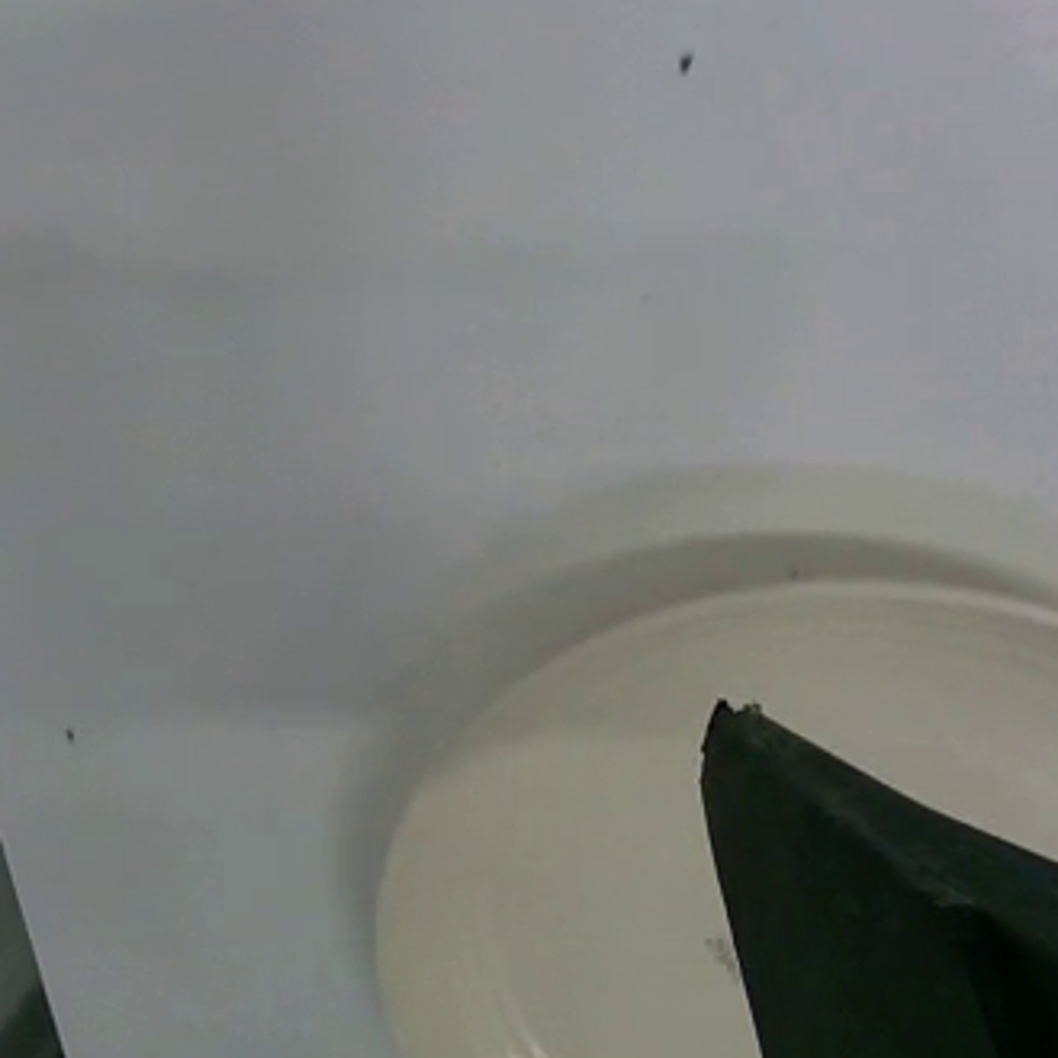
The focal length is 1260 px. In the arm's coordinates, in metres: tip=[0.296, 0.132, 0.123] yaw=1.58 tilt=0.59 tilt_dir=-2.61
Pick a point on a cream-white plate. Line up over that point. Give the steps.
Cream-white plate: at (567, 1011)
Spot straight below the gripper: (541, 474)
Gap right in the image: about 0.011 m
Gap up in the image: about -0.137 m
Image right, in the arm's axes = (cos(yaw), sin(yaw)) = (cos(1.58), sin(1.58)) = (-0.009, 1.000)
Image up, in the arm's axes = (-sin(yaw), cos(yaw)) = (-1.000, -0.009)
Move = gap right * image right + gap up * image up = 0.011 * (-0.009, 1.000) + (-0.137) * (-1.000, -0.009) = (0.137, 0.012) m
Goal = tip + move = (0.296, 0.132) + (0.137, 0.012) = (0.433, 0.144) m
Distance to move = sqrt(0.137^2 + 0.012^2) = 0.138 m
Lined up to begin with (within 0.02 m)? 0.138 >= 0.02, so no
